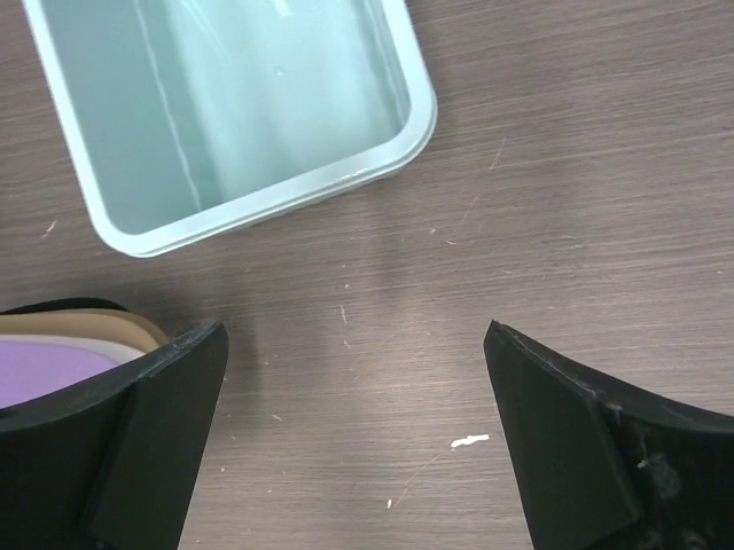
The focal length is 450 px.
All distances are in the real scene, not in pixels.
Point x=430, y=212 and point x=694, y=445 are 12.9 in apart.
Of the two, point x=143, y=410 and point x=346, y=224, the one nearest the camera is point x=143, y=410.
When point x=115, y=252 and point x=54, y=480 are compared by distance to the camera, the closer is point x=54, y=480.
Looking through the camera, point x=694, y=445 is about 2.3 in away.
